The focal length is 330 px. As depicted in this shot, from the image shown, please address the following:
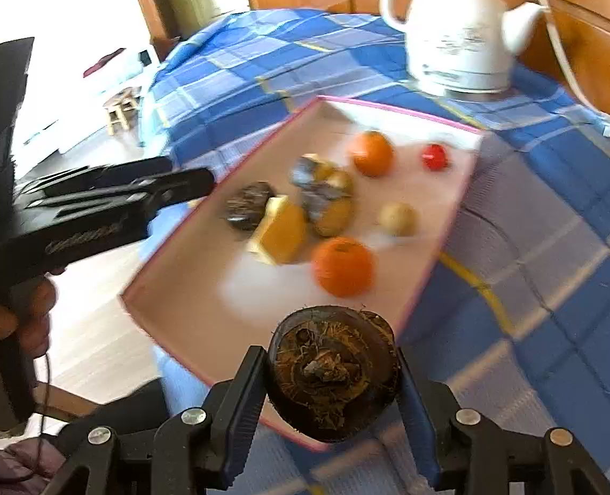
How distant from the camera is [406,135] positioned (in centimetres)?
31.6

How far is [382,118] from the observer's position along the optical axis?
322mm

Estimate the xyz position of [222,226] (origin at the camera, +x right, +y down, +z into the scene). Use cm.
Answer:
(-7.2, -1.8, 28.2)

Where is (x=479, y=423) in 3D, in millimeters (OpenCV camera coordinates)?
(44, 44, 66)

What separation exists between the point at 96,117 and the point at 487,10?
2.601 meters

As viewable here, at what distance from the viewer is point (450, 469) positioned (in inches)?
2.20

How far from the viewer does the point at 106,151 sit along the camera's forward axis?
5.683ft

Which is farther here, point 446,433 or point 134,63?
point 134,63

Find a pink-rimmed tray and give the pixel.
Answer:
(420, 250)

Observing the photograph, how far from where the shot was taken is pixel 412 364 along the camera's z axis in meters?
0.099

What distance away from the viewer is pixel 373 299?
212 mm

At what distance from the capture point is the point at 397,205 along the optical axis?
0.229 metres

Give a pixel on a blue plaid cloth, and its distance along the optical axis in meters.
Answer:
[577, 299], 0.184 meters

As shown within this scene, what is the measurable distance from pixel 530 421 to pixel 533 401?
1.3cm

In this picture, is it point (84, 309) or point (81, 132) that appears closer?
point (84, 309)

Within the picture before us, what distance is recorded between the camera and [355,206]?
26.7cm

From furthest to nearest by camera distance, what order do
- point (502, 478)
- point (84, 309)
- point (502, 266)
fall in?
point (84, 309), point (502, 266), point (502, 478)

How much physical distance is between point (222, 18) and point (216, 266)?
855 mm

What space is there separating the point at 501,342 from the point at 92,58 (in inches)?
118.63
